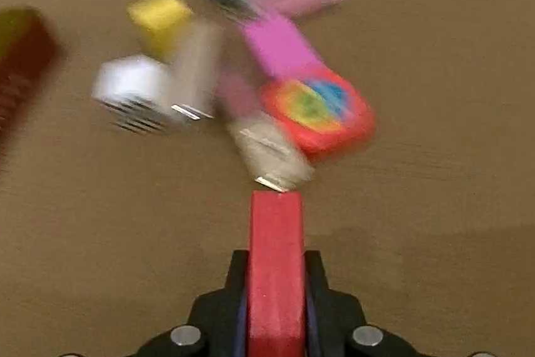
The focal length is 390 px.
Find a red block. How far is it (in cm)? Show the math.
Position in the image: (275, 274)
Edge pixels: (248, 297), (305, 297)
Apparent size = 305 - 248 = 57 px
Real size ~ 1.5 cm
Depth = focal length * real size / apparent size = 390 * 1.5 / 57 = 10.3 cm
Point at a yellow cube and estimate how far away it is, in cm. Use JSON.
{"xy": [157, 15], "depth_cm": 23.1}
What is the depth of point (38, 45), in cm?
25.3
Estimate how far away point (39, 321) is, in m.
0.159
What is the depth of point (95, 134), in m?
0.227
